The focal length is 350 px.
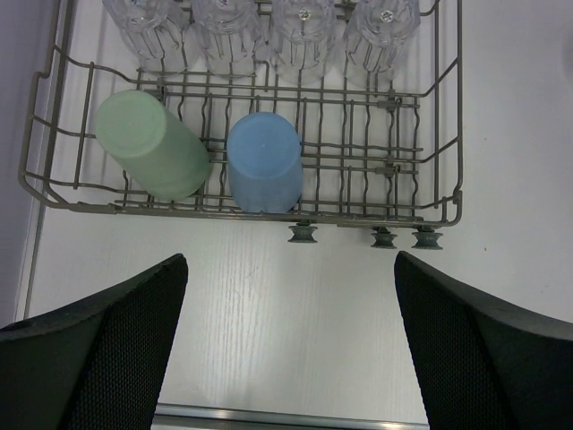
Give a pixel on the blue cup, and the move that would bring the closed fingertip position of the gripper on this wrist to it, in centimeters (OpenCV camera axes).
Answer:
(264, 161), offset (-2.1, -6.3, 13.8)

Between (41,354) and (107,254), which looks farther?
(107,254)

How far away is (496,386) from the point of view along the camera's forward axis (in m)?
0.071

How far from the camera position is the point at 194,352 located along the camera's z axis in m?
0.407

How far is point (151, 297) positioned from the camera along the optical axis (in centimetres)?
11.5

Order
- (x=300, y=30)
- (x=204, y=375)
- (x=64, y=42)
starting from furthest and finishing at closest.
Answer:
(x=64, y=42)
(x=204, y=375)
(x=300, y=30)

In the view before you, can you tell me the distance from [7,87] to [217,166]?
0.264m

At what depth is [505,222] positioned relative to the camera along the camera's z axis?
422 millimetres

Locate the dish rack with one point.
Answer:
[457, 107]

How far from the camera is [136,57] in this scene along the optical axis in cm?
42.0

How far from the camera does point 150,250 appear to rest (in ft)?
1.375

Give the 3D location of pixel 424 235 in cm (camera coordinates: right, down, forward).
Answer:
(12.6, 1.8, 33.2)

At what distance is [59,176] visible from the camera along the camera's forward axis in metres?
0.425

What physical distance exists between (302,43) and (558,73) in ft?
1.107

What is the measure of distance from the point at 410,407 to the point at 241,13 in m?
0.468

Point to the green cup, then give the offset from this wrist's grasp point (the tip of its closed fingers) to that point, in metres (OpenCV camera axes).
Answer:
(152,143), offset (-0.113, -0.079, 0.139)

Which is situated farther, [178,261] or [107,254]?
[107,254]

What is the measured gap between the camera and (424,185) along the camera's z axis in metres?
0.428

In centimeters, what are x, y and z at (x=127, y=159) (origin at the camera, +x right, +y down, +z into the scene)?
(-13.6, -4.7, 29.0)
